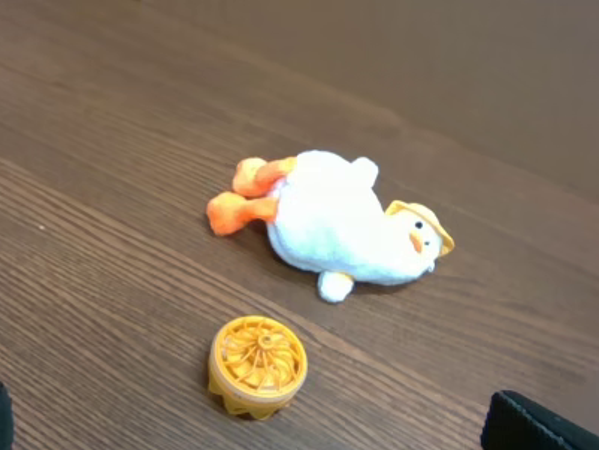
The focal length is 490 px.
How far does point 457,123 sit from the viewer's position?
59.2 cm

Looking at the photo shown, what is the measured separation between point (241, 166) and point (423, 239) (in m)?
0.141

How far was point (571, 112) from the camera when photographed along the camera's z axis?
1.803 feet

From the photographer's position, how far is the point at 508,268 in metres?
0.429

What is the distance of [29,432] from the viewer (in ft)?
0.678

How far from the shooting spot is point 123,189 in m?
0.350

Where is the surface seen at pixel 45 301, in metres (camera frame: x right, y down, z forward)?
(-0.143, 0.043, 0.259)

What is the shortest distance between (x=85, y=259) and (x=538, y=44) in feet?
1.608

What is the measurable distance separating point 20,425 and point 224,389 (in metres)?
0.096

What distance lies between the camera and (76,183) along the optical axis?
34.0cm

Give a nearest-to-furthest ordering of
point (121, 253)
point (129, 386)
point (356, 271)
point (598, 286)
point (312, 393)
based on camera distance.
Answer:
point (129, 386) < point (312, 393) < point (121, 253) < point (356, 271) < point (598, 286)

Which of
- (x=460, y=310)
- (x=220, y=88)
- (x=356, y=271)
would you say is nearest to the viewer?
(x=356, y=271)

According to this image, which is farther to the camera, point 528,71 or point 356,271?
point 528,71

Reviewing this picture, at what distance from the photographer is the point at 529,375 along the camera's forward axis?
34.0cm

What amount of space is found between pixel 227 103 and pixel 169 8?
22.8cm

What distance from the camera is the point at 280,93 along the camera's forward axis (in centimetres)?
55.2

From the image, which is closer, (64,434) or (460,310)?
(64,434)

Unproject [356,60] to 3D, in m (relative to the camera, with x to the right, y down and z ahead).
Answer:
(0.066, -0.195, 0.589)

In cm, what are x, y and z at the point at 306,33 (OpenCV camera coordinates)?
(0.7, -22.9, 59.0)

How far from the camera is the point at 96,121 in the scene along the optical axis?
1.324ft

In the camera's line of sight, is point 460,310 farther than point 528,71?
No

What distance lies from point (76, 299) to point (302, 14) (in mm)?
448

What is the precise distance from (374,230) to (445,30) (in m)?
0.327
